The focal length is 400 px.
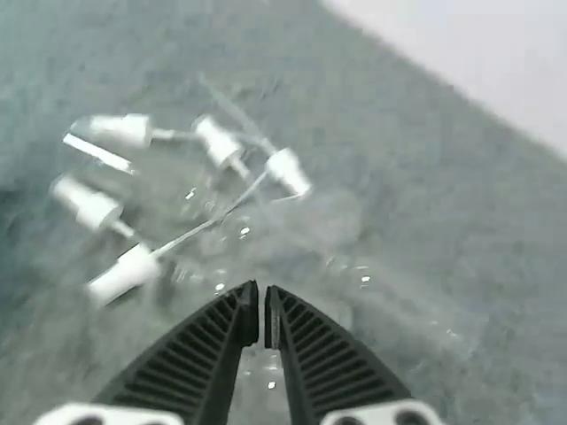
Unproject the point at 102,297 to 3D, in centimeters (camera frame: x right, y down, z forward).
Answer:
(-10.9, 5.4, 24.7)

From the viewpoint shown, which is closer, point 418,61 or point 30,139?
point 30,139

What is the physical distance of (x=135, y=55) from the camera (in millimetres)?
325

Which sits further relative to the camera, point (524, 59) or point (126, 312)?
point (524, 59)

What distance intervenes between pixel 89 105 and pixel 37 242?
4.27 inches

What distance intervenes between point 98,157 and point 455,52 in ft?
1.084

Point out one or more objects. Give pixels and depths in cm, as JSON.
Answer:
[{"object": "bottles", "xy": [310, 231], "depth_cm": 29.1}]

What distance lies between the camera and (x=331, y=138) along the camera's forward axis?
1.066 ft

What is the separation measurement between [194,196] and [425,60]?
0.270 m

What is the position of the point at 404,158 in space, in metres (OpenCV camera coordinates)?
(0.104, -0.043, 0.337)

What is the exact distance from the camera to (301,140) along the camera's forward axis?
320mm

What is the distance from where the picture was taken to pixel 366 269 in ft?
0.940

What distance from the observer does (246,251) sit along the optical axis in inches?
10.90

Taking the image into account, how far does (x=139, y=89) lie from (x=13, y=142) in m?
0.094

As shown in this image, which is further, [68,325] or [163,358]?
[68,325]

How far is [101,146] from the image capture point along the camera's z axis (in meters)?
0.287

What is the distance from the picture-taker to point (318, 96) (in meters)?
0.343

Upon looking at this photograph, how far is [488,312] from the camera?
29.7cm
